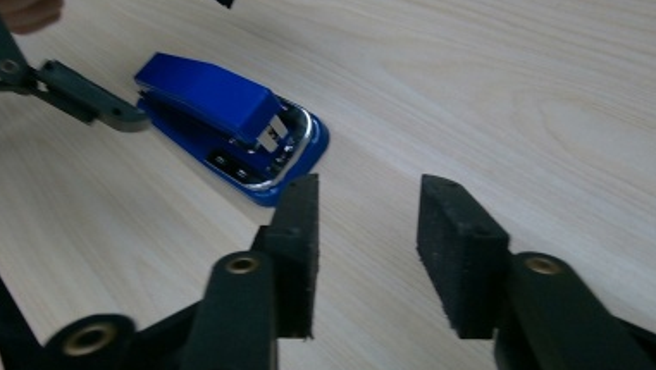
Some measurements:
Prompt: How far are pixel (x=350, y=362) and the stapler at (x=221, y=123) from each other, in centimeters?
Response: 11.8 centimeters

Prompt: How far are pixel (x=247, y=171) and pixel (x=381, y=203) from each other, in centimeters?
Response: 7.2 centimeters

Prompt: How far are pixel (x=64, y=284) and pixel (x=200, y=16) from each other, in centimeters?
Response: 20.9 centimeters

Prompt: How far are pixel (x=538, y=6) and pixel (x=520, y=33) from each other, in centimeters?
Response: 2.3 centimeters

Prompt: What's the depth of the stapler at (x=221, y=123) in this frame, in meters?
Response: 0.165 meters

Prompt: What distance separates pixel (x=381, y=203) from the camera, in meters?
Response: 0.187 meters

